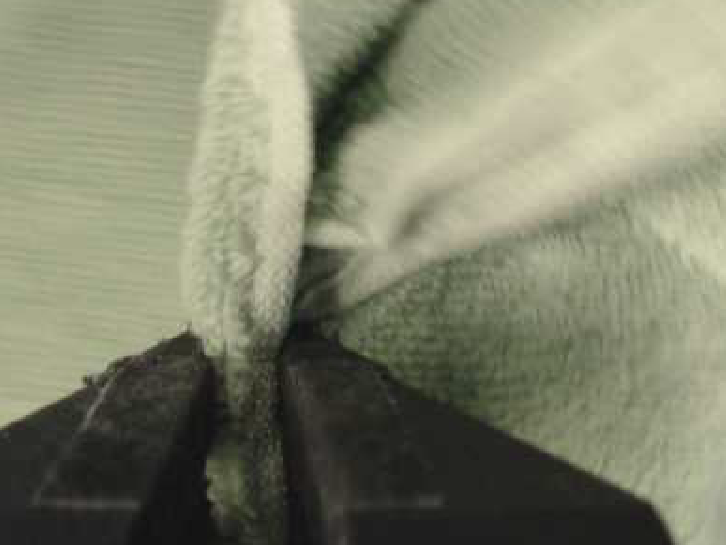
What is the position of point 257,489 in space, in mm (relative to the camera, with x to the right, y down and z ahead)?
(-12, 24, 134)

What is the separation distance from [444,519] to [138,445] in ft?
0.093

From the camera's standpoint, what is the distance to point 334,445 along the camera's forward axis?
0.100 meters

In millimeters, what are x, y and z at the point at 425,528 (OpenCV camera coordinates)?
(4, 17, 83)

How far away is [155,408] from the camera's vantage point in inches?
4.34

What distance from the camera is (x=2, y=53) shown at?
20.0cm

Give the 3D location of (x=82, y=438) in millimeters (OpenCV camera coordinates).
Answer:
(-23, 14, 100)

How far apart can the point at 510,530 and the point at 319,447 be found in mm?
22

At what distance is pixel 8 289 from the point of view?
197 millimetres

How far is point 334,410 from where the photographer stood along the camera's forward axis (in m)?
0.110

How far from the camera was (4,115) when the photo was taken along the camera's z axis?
199mm

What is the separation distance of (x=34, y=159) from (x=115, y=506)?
0.125 m

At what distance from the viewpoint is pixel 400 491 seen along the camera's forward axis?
0.090m

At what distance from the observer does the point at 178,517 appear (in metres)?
0.103

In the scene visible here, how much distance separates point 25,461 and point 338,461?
0.025 metres

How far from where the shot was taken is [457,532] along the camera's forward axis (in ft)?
0.271
